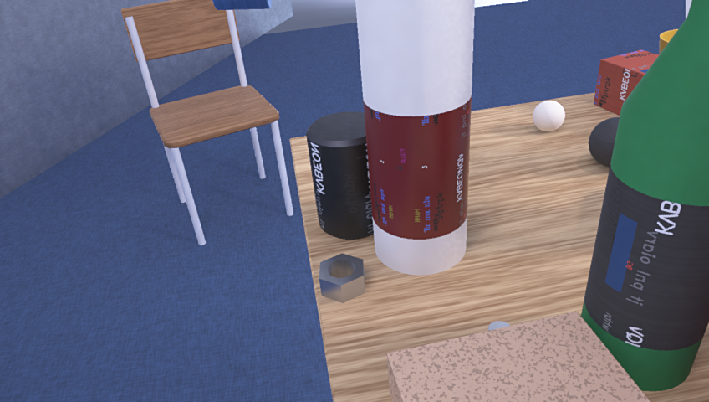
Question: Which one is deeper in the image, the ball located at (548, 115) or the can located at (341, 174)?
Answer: The ball.

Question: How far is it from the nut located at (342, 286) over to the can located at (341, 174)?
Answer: 10.5 cm.

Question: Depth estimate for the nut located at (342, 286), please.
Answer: 45.0 cm.

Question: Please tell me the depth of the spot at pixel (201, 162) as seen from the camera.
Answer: 276.3 cm.

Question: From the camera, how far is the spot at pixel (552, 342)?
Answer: 35.1 cm.

